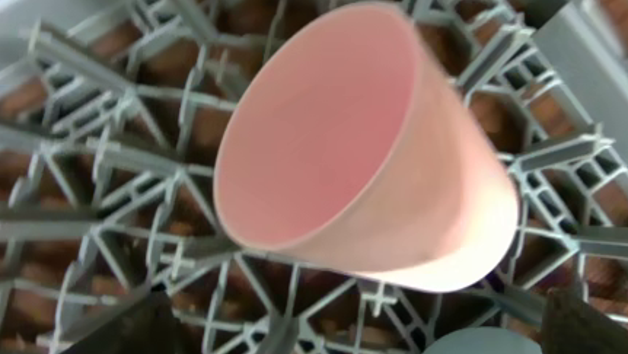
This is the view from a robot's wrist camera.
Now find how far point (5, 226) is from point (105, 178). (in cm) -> 7.6
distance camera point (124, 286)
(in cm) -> 26.0
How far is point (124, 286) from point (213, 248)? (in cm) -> 7.8
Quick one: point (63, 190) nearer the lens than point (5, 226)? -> No.
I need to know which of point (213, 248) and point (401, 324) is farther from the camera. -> point (401, 324)
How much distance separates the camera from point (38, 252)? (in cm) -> 27.5
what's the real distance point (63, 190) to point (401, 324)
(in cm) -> 19.7
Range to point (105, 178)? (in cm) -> 26.6
